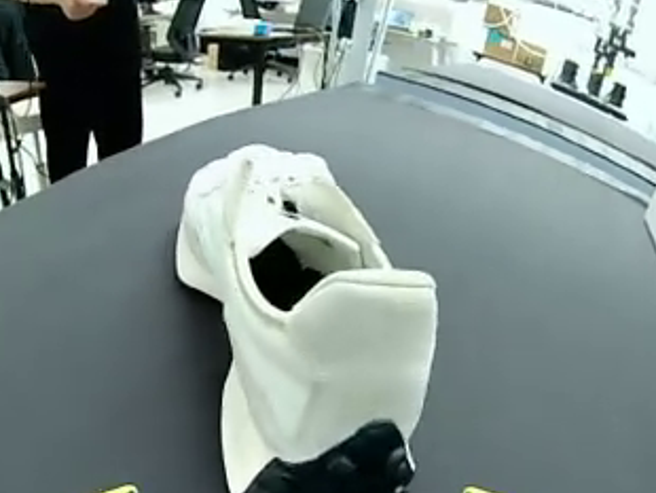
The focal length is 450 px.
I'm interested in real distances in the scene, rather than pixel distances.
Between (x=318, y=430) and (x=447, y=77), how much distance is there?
1.516m

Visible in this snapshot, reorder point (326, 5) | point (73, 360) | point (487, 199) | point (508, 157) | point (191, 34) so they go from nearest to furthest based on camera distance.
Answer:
1. point (73, 360)
2. point (487, 199)
3. point (508, 157)
4. point (326, 5)
5. point (191, 34)

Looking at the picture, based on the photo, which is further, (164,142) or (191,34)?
(191,34)

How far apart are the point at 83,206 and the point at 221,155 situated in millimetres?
183

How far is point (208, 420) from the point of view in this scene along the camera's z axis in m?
0.213

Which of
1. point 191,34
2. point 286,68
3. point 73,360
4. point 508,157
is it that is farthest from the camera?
point 286,68

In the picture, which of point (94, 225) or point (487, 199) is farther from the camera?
point (487, 199)

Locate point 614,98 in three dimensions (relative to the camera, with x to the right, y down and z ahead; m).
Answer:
(2.429, -1.395, 3.105)

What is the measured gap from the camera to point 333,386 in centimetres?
13.7

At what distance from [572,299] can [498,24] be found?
4.330 m

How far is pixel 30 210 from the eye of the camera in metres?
0.373

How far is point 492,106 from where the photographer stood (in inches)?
46.50

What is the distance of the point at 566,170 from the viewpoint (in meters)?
0.757

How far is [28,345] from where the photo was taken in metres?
0.233

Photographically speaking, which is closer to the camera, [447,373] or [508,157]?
[447,373]

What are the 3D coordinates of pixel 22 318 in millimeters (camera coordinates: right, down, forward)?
(-211, 40, 252)

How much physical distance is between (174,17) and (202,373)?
410.1 centimetres

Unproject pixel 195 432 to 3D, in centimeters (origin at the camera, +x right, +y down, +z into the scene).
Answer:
(-6.8, 9.4, 20.5)

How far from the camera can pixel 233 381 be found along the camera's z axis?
0.688 ft

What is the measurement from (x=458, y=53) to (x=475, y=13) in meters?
0.478

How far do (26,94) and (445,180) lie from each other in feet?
3.652

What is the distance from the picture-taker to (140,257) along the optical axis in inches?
12.87

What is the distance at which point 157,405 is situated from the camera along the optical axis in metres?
0.215
